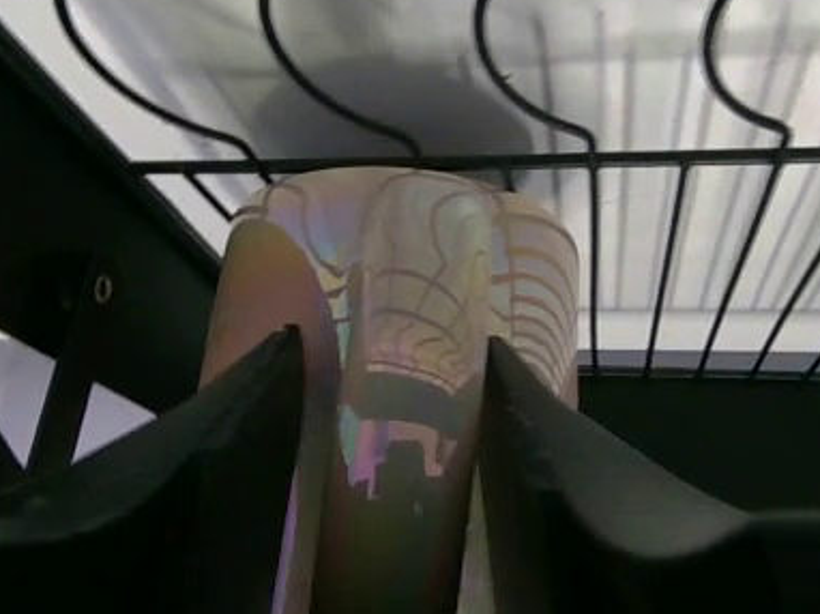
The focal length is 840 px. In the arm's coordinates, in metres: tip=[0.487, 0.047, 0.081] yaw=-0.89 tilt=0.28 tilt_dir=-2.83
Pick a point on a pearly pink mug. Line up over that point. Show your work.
Pearly pink mug: pixel (423, 286)
Going straight down, the gripper lands at: (429, 41)
Offset right in the picture ≈ 0.006 m
Offset up in the picture ≈ 0.022 m, after correcting for the viewing angle (in raw pixels, the point is below the landing spot)
Picture right, in the arm's axes = (cos(yaw), sin(yaw)) = (cos(-0.89), sin(-0.89)) = (0.629, -0.777)
Picture up, in the arm's axes = (-sin(yaw), cos(yaw)) = (0.777, 0.629)
Move = offset right × picture right + offset up × picture up = 0.006 × (0.629, -0.777) + 0.022 × (0.777, 0.629) = (0.021, 0.009) m
New position = tip + move = (0.487, 0.047) + (0.021, 0.009) = (0.508, 0.056) m
Length of the move = √(0.021² + 0.009²) = 0.023 m
Lined up before the move (within 0.02 m)? 0.023 ≥ 0.02, so no
